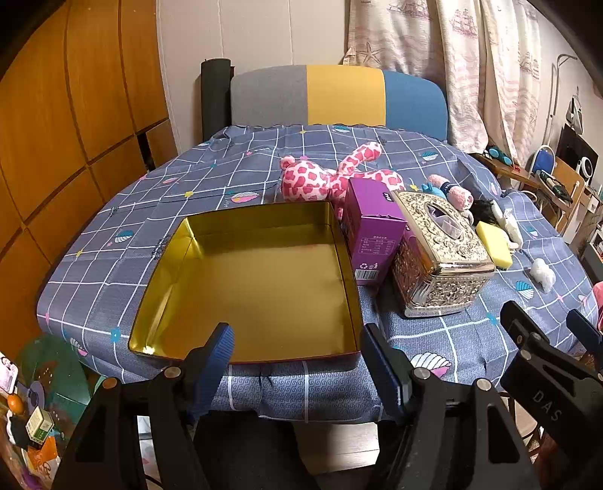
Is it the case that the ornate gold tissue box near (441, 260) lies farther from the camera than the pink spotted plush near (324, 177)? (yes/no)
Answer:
no
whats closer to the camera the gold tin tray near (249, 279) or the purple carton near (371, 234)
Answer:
the purple carton
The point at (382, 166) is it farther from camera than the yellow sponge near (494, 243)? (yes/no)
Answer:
yes
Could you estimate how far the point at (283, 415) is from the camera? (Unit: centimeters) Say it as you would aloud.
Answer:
twenty-four centimetres
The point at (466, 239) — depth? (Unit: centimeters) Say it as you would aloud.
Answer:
twenty-three centimetres
